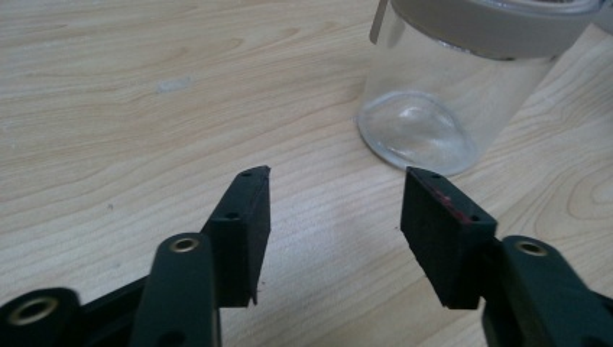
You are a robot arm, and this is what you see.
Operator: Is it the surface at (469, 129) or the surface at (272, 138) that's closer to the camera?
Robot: The surface at (469, 129) is the nearer one.
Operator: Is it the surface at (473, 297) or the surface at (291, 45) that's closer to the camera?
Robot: The surface at (473, 297) is the nearer one.
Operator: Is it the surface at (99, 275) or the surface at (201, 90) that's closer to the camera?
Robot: The surface at (99, 275) is the nearer one.
